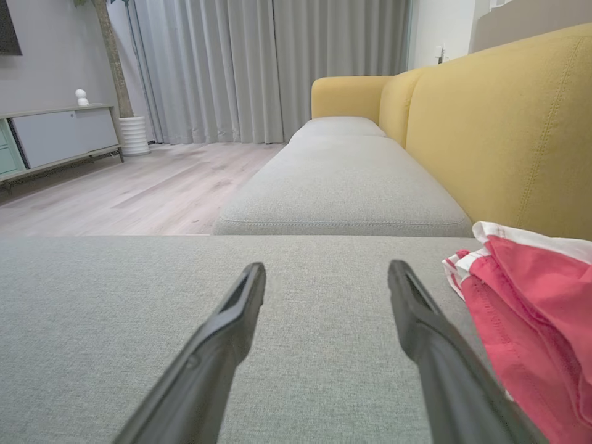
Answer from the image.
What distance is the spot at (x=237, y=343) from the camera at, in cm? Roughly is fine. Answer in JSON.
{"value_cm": 8}
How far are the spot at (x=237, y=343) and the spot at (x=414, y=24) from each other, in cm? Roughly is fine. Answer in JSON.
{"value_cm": 350}
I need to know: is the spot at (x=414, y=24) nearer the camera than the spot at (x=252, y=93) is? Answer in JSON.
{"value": true}
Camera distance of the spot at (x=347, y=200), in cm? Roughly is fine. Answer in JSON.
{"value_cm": 64}
